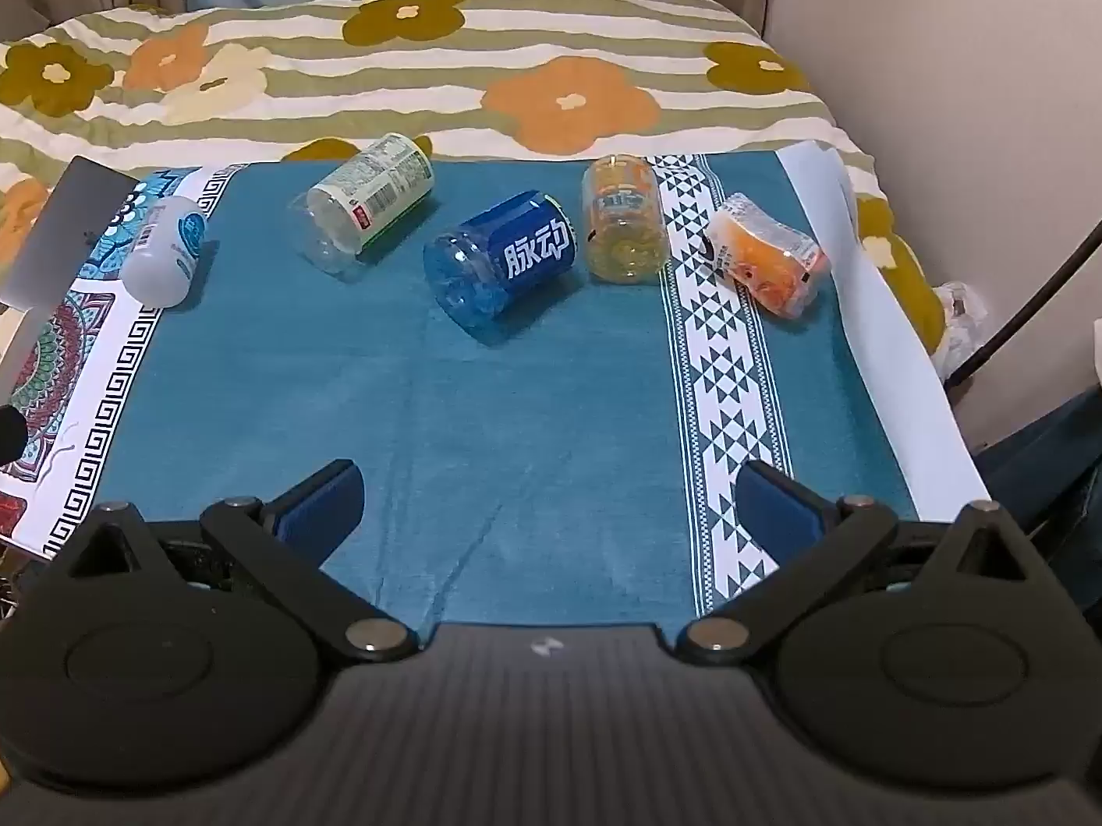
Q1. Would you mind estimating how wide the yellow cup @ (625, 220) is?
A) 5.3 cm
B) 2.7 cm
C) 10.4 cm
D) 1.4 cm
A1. A)

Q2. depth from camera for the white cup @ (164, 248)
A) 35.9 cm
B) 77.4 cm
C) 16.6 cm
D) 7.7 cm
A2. A)

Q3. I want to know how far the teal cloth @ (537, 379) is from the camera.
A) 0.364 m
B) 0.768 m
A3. A)

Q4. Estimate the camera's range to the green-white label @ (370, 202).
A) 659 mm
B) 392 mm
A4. B)

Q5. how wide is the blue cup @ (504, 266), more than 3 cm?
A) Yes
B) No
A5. A)

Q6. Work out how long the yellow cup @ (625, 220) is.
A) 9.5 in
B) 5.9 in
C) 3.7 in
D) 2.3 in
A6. C)

